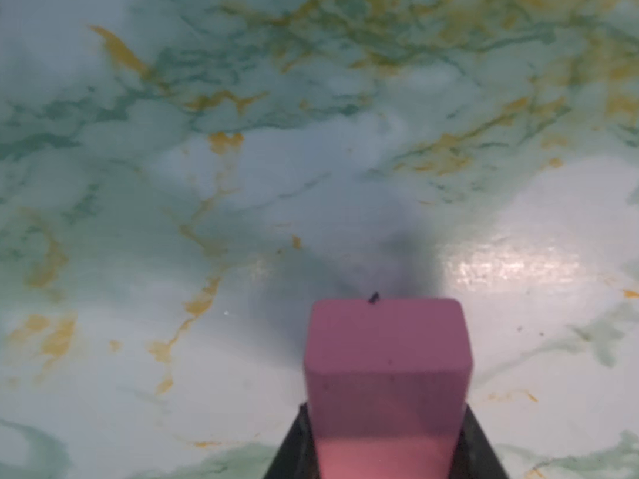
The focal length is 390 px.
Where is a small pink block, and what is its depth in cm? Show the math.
Location: (389, 363)
Edges: (309, 412), (464, 410)
Size in pixels = sqrt((464 - 309)^2 + (412 - 410)^2) = 155 px
True size: about 2.8 cm
Distance from the camera = focal length * true size / size in pixels = 390 * 2.8 / 155 = 7.0 cm
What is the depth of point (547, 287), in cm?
9.6
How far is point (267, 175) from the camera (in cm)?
8.1
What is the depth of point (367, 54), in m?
0.072
